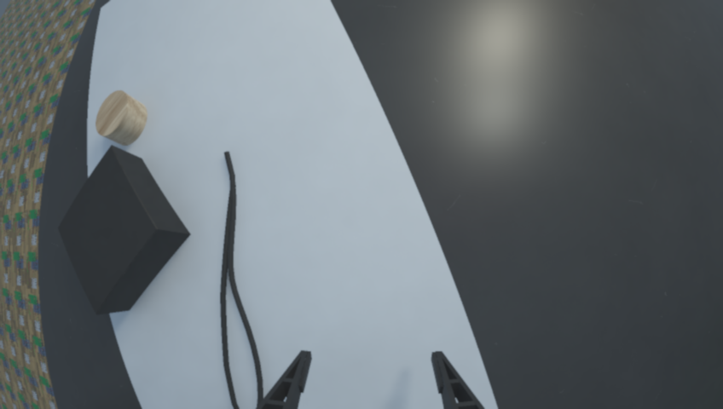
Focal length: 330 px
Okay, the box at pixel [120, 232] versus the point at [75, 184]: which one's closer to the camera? the box at pixel [120, 232]
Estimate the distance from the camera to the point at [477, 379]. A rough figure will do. 177 mm
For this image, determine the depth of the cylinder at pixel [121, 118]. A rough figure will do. 205 mm
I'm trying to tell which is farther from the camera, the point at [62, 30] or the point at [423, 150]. the point at [62, 30]
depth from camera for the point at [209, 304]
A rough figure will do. 201 mm
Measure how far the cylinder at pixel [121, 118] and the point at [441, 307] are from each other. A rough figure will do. 274 mm
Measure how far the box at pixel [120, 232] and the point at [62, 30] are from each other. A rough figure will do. 2564 mm
